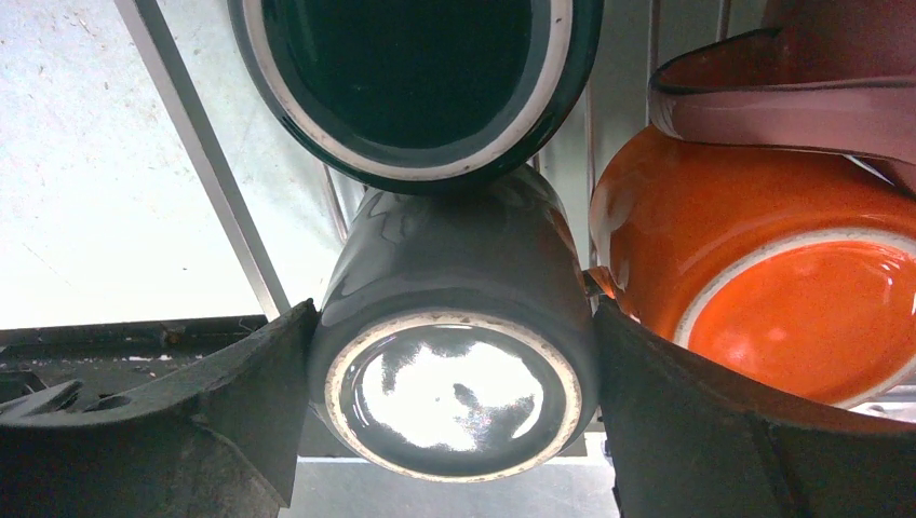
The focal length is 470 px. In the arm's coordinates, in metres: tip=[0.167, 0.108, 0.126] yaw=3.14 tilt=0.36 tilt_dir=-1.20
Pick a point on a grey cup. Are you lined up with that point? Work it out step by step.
Grey cup: pixel (454, 399)
Spot straight below the gripper: (456, 311)
Error right in the image ≈ 0.004 m
Error up in the image ≈ 0.001 m
Image right, in the arm's axes = (cos(yaw), sin(yaw)) = (cos(3.14), sin(3.14)) = (-1.000, 0.002)
Image up, in the arm's axes = (-sin(yaw), cos(yaw)) = (-0.002, -1.000)
Move = error right × image right + error up × image up = 0.004 × (-1.000, 0.002) + 0.001 × (-0.002, -1.000) = (-0.004, -0.001) m
Target = tip + move = (0.167, 0.108) + (-0.004, -0.001) = (0.163, 0.107) m
Distance to move = √((-0.004)² + (-0.001)²) = 0.004 m
Lined up (within 0.02 m)? 0.004 < 0.02, so yes
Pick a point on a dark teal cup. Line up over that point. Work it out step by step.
Dark teal cup: pixel (412, 76)
Spot straight below the gripper: (456, 311)
Error right in the image ≈ -0.008 m
Error up in the image ≈ 0.074 m
Image right, in the arm's axes = (cos(yaw), sin(yaw)) = (cos(3.14), sin(3.14)) = (-1.000, 0.002)
Image up, in the arm's axes = (-sin(yaw), cos(yaw)) = (-0.002, -1.000)
Move = error right × image right + error up × image up = -0.008 × (-1.000, 0.002) + 0.074 × (-0.002, -1.000) = (0.008, -0.074) m
Target = tip + move = (0.167, 0.108) + (0.008, -0.074) = (0.175, 0.034) m
Distance to move = √(0.008² + (-0.074)²) = 0.074 m
Lined up before moving (within 0.02 m)? 0.074 ≥ 0.02, so no
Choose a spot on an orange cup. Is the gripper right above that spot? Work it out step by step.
Orange cup: pixel (756, 247)
Spot straight below the gripper: (456, 311)
Error right in the image ≈ 0.076 m
Error up in the image ≈ 0.036 m
Image right, in the arm's axes = (cos(yaw), sin(yaw)) = (cos(3.14), sin(3.14)) = (-1.000, 0.002)
Image up, in the arm's axes = (-sin(yaw), cos(yaw)) = (-0.002, -1.000)
Move = error right × image right + error up × image up = 0.076 × (-1.000, 0.002) + 0.036 × (-0.002, -1.000) = (-0.076, -0.036) m
Target = tip + move = (0.167, 0.108) + (-0.076, -0.036) = (0.091, 0.072) m
Distance to move = √((-0.076)² + (-0.036)²) = 0.084 m
Lined up (within 0.02 m)? 0.084 ≥ 0.02, so no
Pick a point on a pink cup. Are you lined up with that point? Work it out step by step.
Pink cup: pixel (799, 97)
Spot straight below the gripper: (456, 311)
Error right in the image ≈ 0.079 m
Error up in the image ≈ 0.069 m
Image right, in the arm's axes = (cos(yaw), sin(yaw)) = (cos(3.14), sin(3.14)) = (-1.000, 0.002)
Image up, in the arm's axes = (-sin(yaw), cos(yaw)) = (-0.002, -1.000)
Move = error right × image right + error up × image up = 0.079 × (-1.000, 0.002) + 0.069 × (-0.002, -1.000) = (-0.079, -0.069) m
Target = tip + move = (0.167, 0.108) + (-0.079, -0.069) = (0.088, 0.039) m
Distance to move = √((-0.079)² + (-0.069)²) = 0.105 m
Lined up (within 0.02 m)? 0.105 ≥ 0.02, so no
